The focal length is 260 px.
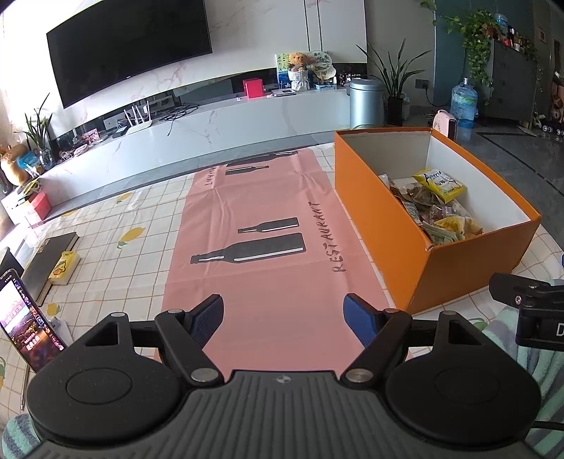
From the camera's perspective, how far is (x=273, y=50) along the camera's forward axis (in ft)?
5.098

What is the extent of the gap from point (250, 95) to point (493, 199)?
172.9 cm

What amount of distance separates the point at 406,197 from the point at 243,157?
135.9cm

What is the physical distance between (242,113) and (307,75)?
22.94 inches

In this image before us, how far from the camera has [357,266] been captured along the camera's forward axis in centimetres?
35.0

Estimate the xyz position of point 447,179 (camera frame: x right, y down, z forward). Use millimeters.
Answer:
(281, -96, 380)

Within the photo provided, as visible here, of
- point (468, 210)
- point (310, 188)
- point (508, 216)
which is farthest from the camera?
point (310, 188)

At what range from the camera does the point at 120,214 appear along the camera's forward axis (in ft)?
1.708

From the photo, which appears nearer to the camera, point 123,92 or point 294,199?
point 294,199

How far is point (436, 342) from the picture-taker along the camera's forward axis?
0.069m

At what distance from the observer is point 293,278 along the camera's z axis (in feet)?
1.139

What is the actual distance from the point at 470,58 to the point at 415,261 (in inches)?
111.87

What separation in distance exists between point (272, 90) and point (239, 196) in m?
1.564

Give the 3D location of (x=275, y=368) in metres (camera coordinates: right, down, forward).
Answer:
(-0.008, 0.142, 0.256)

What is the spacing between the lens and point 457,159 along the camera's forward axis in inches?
15.02

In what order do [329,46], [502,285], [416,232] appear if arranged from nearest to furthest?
[502,285]
[416,232]
[329,46]

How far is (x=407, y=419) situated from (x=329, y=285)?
11.57 inches

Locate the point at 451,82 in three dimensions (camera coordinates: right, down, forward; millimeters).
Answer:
(1683, -1525, 1899)

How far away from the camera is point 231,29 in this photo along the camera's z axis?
1.377m

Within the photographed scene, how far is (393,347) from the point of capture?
0.072 metres

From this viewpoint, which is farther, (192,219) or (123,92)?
(123,92)

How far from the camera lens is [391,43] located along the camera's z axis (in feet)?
5.339
